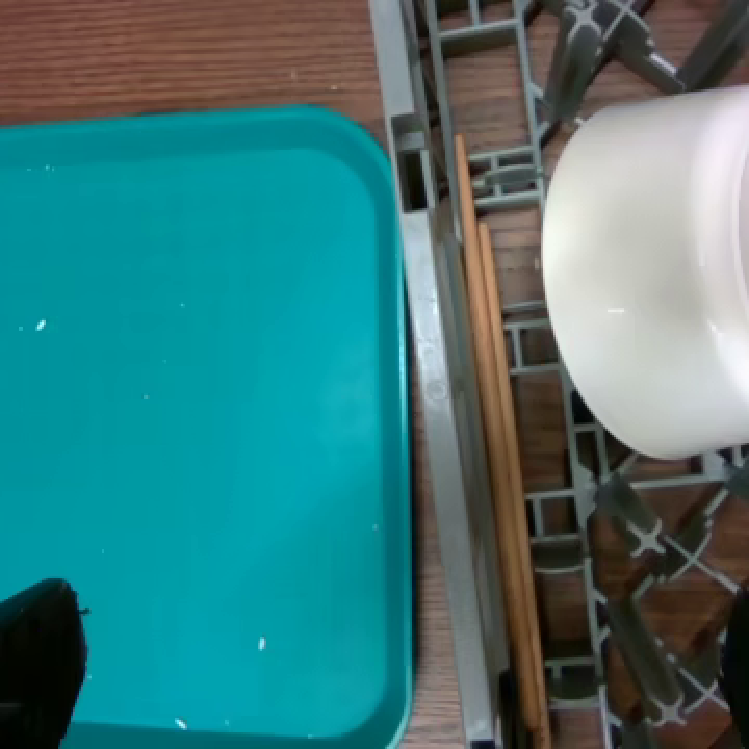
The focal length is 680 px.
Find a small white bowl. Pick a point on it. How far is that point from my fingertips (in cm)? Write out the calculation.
Where the fingertips would meet: pixel (400, 619), depth ≈ 9.5 cm
Small white bowl: pixel (710, 248), depth ≈ 16.7 cm
Forward = object depth - fingertip depth = 16.7 - 9.5 = 7.2 cm
Right of the fingertips ≈ 7.7 cm
Down from the fingertips ≈ -6.5 cm
Straight-line distance = √(forward² + right² + down²) = √(7.2² + 7.7² + (-6.5)²) = 12.4 cm
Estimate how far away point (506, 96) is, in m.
0.29
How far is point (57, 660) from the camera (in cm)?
8.9
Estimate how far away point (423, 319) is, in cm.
20.1
